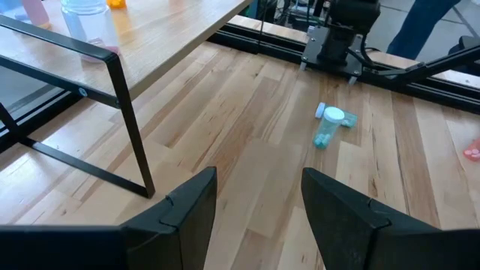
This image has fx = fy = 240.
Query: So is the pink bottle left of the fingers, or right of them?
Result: left
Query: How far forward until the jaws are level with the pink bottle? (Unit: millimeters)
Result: approximately 149 millimeters
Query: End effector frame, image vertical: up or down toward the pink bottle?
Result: up
